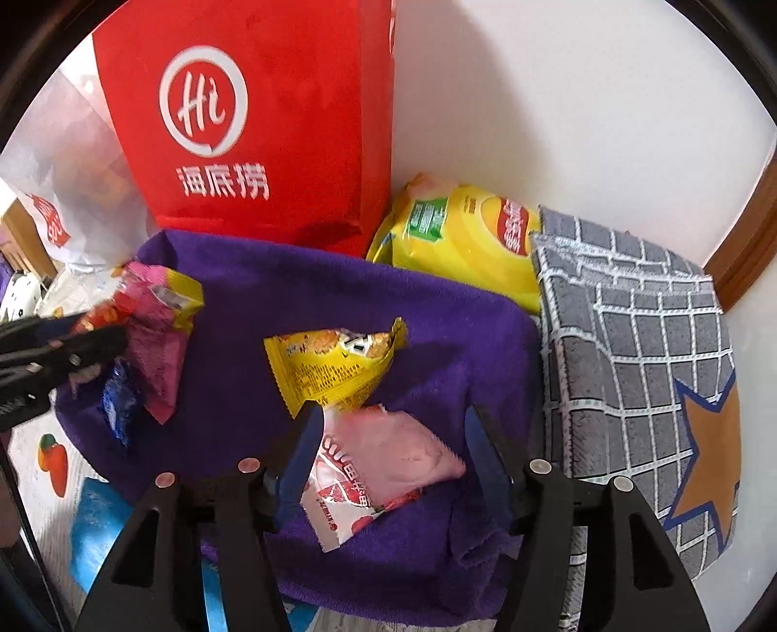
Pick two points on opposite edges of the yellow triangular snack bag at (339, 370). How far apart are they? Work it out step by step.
Actual span ≈ 4.2 cm
Endpoints: (334, 329), (345, 410)
Span in pixels = √((345 - 334)² + (410 - 329)²) = 82 px
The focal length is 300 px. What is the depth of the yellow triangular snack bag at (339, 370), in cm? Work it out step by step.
Distance = focal length · actual span / span in pixels = 300 · 4.2 / 82 = 15.4 cm
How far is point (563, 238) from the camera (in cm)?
20.3
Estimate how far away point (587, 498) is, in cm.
6.2
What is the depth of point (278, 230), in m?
0.200
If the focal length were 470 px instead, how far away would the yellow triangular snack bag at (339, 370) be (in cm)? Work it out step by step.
Distance = focal length · actual span / span in pixels = 470 · 4.2 / 82 = 24.1 cm
